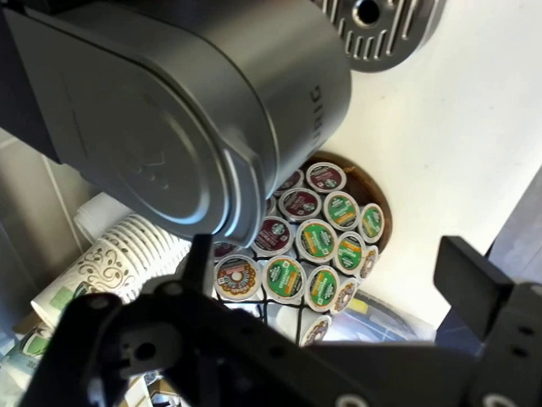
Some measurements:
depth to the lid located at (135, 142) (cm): 22.1
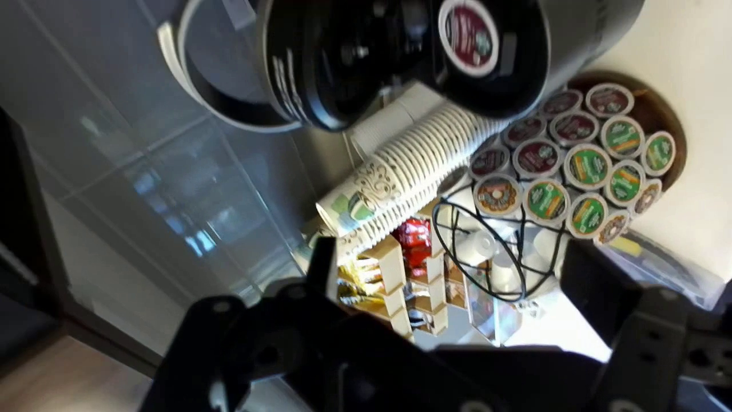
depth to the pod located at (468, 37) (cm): 26.5
